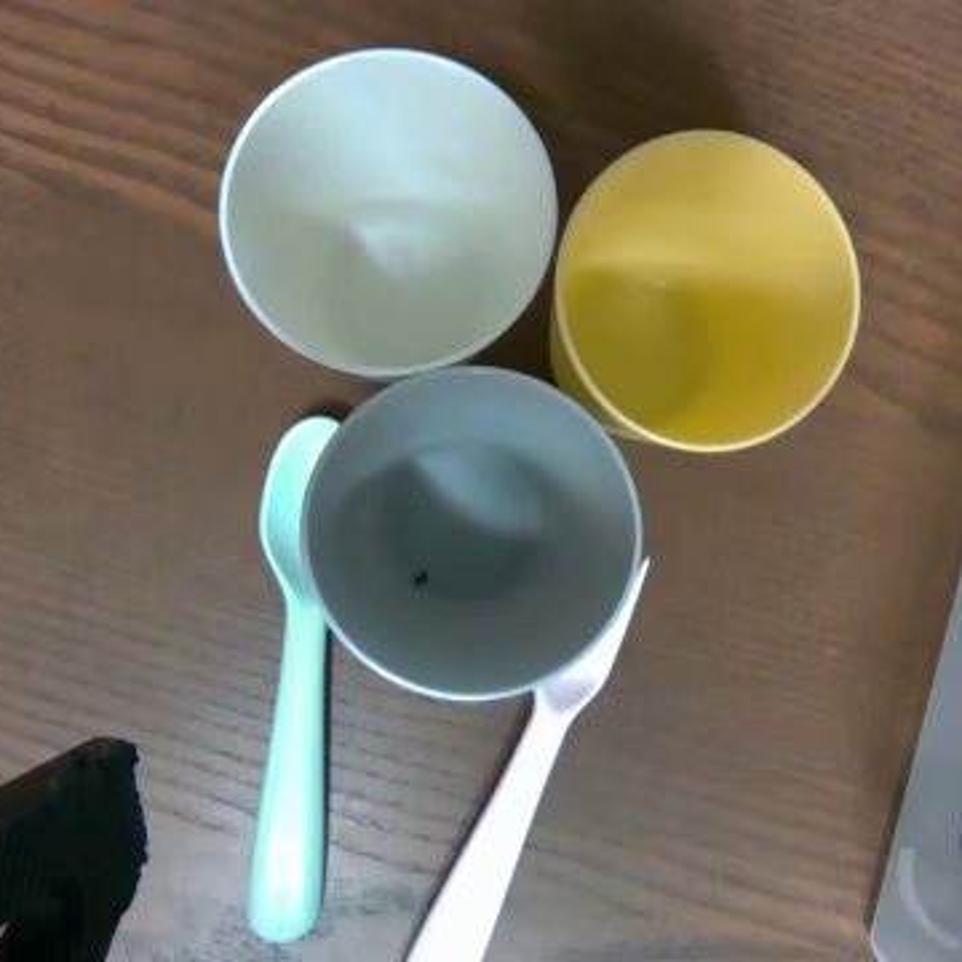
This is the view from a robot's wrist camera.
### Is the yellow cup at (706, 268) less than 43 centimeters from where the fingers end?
Yes.

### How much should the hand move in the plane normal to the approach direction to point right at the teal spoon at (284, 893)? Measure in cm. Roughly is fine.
It's 8 centimeters left and 16 centimeters down in the gripper's frame.

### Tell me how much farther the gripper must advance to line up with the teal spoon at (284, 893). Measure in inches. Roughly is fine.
Roughly 4 inches.

